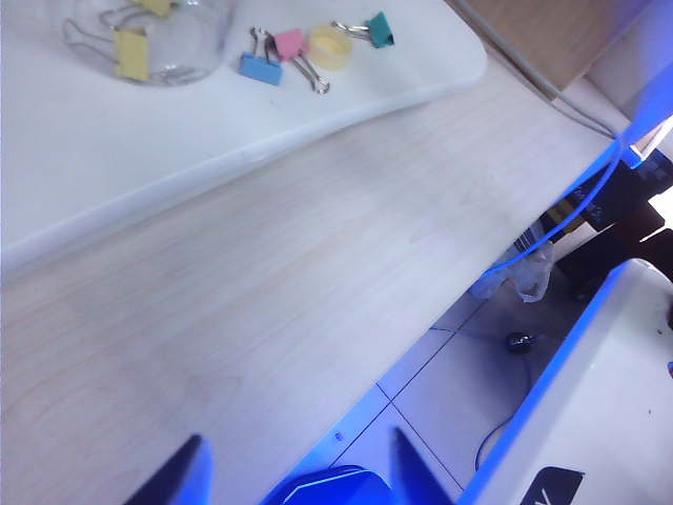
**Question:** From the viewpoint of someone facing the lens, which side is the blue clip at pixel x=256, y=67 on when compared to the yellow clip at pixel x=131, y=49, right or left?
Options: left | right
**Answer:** left

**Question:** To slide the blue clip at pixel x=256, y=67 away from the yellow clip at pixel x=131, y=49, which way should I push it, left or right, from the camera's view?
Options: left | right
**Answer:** right

